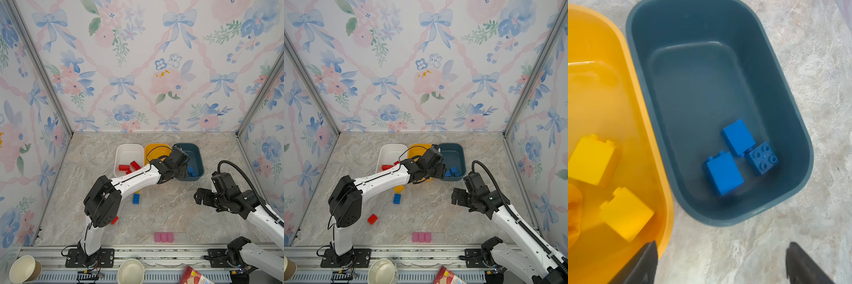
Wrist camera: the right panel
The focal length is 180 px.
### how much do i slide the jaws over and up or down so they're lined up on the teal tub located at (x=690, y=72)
left 1.6 inches, up 2.3 inches

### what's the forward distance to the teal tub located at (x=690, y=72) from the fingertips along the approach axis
8.7 inches

